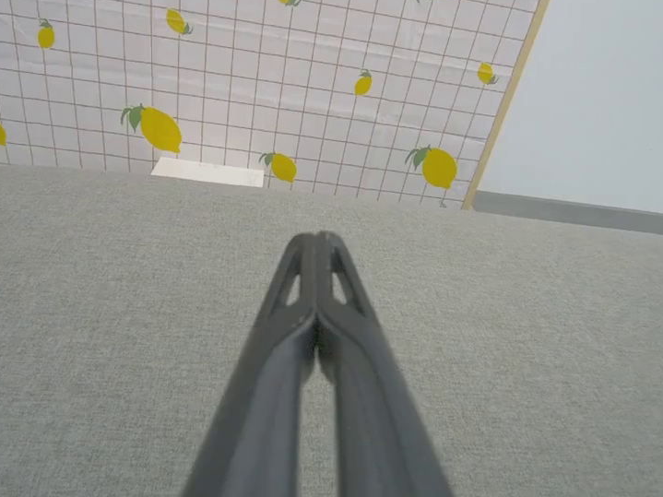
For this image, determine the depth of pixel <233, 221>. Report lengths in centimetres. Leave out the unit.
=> 38.2
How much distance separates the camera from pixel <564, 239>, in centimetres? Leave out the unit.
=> 47.9
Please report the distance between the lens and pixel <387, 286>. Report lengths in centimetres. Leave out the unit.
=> 34.3
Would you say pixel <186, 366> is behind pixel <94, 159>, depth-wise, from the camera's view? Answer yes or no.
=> no
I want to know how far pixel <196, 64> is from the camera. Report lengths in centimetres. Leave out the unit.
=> 82.4
